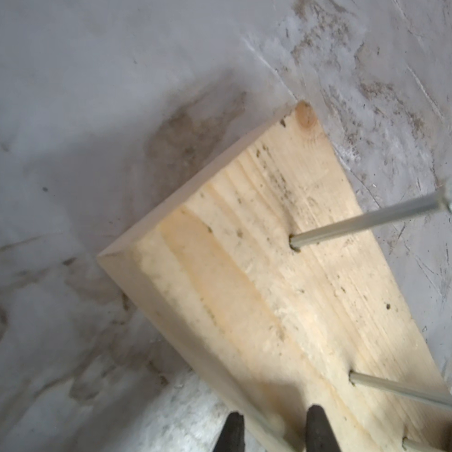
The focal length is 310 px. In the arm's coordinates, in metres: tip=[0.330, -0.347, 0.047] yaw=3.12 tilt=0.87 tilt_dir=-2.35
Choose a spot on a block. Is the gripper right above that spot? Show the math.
Block: pixel (258, 275)
Spot straight below the gripper: (264, 428)
Offset right in the image ≈ -0.010 m
Offset up in the image ≈ 0.043 m
Image right, in the arm's axes = (cos(yaw), sin(yaw)) = (cos(3.12), sin(3.12)) = (-1.000, 0.022)
Image up, in the arm's axes = (-sin(yaw), cos(yaw)) = (-0.022, -1.000)
Move = offset right × image right + offset up × image up = -0.010 × (-1.000, 0.022) + 0.043 × (-0.022, -1.000) = (0.009, -0.043) m
Target = tip + move = (0.330, -0.347) + (0.009, -0.043) = (0.339, -0.390) m
Distance to move = √(0.009² + (-0.043)²) = 0.044 m
Lined up (within 0.02 m)? 0.044 ≥ 0.02, so no
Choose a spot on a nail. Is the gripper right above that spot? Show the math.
Nail: pixel (430, 449)
Spot straight below the gripper: (264, 428)
Offset right in the image ≈ 0.079 m
Offset up in the image ≈ -0.023 m
Image right, in the arm's axes = (cos(yaw), sin(yaw)) = (cos(3.12), sin(3.12)) = (-1.000, 0.022)
Image up, in the arm's axes = (-sin(yaw), cos(yaw)) = (-0.022, -1.000)
Move = offset right × image right + offset up × image up = 0.079 × (-1.000, 0.022) + (-0.023) × (-0.022, -1.000) = (-0.078, 0.025) m
Target = tip + move = (0.330, -0.347) + (-0.078, 0.025) = (0.252, -0.322) m
Distance to move = √((-0.078)² + 0.025²) = 0.082 m
Lined up (within 0.02 m)? 0.082 ≥ 0.02, so no
